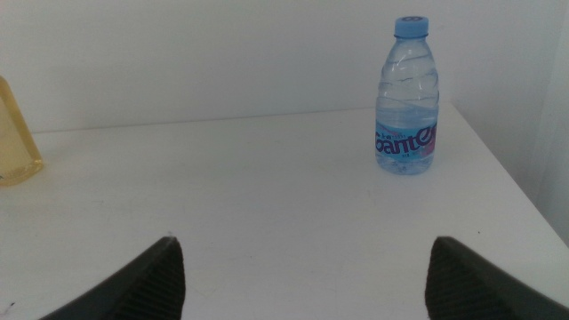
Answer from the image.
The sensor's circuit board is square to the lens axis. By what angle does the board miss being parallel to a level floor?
60 deg
